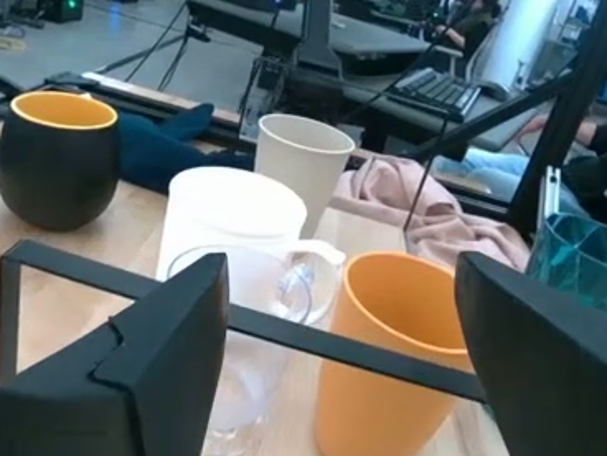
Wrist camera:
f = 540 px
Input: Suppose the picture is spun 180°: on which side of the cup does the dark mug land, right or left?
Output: right
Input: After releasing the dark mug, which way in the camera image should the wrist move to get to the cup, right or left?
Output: right
